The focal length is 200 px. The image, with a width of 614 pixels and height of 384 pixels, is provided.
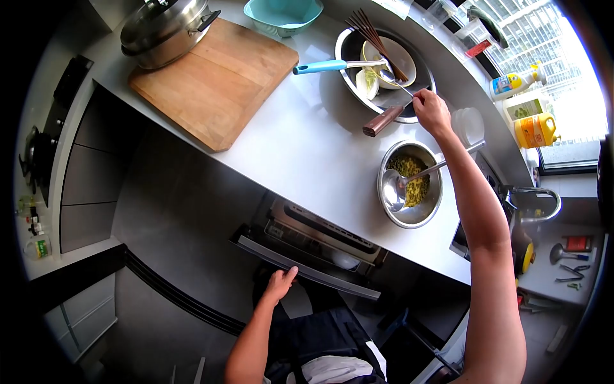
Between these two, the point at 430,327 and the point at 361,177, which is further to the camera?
the point at 430,327

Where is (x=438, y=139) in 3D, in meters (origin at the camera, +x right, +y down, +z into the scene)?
(0.244, -0.087, 0.324)

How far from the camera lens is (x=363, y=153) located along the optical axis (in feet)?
1.674

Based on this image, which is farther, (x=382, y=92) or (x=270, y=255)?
(x=270, y=255)

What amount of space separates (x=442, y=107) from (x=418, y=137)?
15.29 inches

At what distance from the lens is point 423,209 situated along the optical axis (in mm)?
485

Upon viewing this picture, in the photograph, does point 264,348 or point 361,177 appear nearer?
point 264,348

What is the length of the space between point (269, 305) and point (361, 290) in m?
0.351

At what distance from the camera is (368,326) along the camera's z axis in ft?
3.956

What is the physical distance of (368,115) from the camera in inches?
20.16

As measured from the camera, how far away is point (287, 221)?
2.093 ft

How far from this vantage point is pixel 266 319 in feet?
1.293

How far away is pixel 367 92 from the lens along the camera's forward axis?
0.455 m

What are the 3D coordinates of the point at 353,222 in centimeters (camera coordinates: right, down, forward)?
(10.0, 9.7, 48.3)

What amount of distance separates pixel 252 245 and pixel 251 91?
42.2 centimetres

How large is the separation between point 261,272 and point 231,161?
804 millimetres

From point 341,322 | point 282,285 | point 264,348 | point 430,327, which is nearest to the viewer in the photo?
point 264,348

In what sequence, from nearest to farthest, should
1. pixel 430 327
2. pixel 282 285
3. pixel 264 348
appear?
pixel 264 348 → pixel 282 285 → pixel 430 327

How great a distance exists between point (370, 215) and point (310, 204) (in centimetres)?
16.5

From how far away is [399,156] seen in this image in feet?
1.662

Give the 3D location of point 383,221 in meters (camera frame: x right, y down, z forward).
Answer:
(0.191, 0.102, 0.513)

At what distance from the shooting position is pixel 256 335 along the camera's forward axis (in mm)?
330

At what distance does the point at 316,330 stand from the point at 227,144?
0.612 metres
